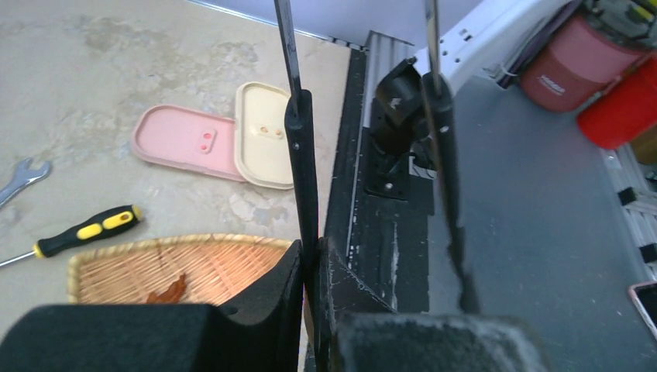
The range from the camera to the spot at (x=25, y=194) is 15.2 inches.
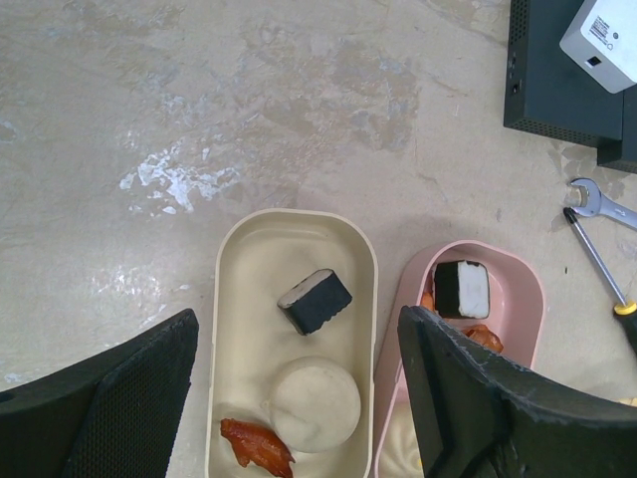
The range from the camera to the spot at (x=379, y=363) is 12.1 inches.
